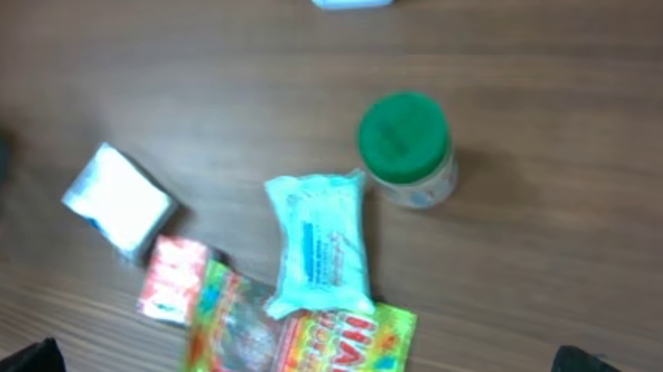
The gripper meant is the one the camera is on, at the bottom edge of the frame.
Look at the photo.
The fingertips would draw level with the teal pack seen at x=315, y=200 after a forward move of 31.8 centimetres.
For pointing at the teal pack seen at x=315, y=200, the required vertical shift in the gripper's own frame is down.
